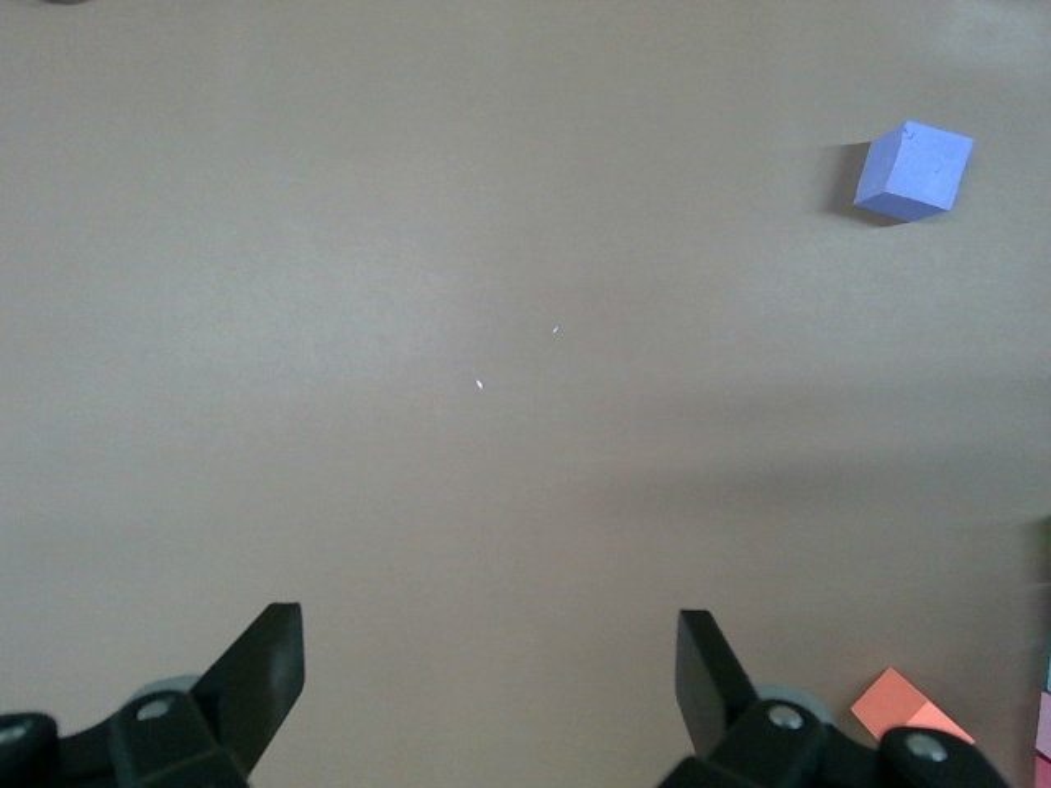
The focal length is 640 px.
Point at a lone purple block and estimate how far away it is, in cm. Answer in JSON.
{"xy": [913, 171], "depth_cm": 53.5}
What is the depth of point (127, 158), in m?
0.59
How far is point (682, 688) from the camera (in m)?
0.14
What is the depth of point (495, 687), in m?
0.64
